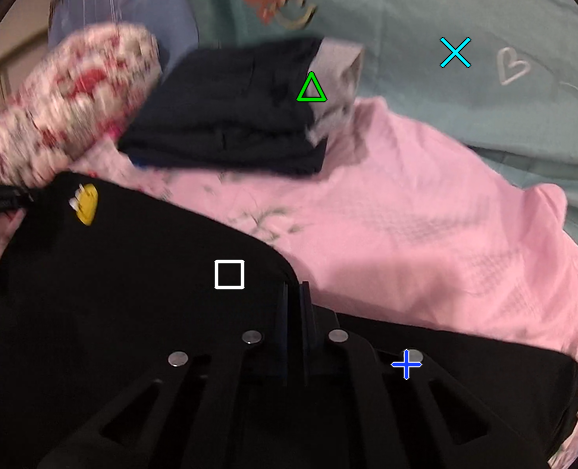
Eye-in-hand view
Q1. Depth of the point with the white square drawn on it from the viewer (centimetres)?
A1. 15.0 centimetres.

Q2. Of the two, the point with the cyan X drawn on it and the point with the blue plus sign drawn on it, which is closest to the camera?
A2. The point with the blue plus sign drawn on it.

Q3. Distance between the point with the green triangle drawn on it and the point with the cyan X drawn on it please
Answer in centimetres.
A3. 19.3 centimetres.

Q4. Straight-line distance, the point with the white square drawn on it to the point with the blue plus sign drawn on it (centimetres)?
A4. 11.7 centimetres.

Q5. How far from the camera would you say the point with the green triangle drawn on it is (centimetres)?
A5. 14.8 centimetres.

